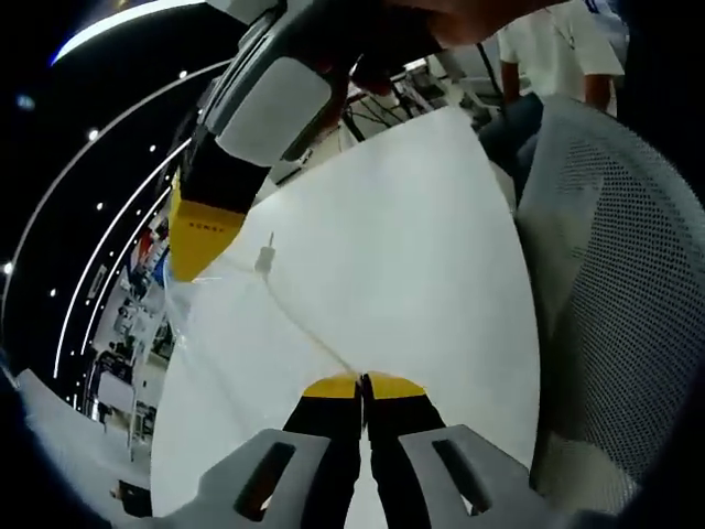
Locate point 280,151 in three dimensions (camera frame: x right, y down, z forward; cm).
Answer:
(-2.3, -3.4, 6.0)

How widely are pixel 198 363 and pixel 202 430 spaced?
0.228 metres

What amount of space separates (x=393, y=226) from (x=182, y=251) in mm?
326

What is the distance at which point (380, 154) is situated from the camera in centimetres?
56.5

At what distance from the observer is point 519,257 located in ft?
0.713

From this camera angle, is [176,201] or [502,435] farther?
[502,435]

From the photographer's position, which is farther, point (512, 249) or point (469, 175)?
point (469, 175)

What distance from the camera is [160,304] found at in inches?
69.07

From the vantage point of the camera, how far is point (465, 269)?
25.4 cm

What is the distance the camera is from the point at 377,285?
32.0 centimetres

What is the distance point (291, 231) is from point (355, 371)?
17.17 inches

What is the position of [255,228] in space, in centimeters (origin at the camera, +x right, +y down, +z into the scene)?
(-40.5, -14.6, 83.6)

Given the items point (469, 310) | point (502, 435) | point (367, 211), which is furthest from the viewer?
point (367, 211)

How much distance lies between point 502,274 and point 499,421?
0.152 m

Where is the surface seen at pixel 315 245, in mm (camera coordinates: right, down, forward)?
(-91, -44, 478)

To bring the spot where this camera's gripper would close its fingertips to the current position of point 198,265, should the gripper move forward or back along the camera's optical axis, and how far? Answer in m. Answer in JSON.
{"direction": "back", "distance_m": 0.040}

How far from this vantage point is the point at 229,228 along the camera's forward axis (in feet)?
0.244

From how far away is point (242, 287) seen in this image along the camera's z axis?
593 mm

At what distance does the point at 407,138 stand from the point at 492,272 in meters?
0.465

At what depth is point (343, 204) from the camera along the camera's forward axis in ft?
1.688

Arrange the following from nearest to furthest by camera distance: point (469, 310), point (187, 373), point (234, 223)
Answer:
1. point (234, 223)
2. point (469, 310)
3. point (187, 373)

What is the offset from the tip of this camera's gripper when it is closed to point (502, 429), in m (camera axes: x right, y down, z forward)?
(0.126, 0.089, 0.012)

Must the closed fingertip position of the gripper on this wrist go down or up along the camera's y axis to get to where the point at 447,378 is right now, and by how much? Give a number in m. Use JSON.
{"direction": "down", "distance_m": 0.058}

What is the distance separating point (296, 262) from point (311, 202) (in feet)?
0.761

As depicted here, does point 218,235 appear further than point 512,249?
No

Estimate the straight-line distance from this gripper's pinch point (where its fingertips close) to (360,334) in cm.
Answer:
16.8

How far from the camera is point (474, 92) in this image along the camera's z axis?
1273mm
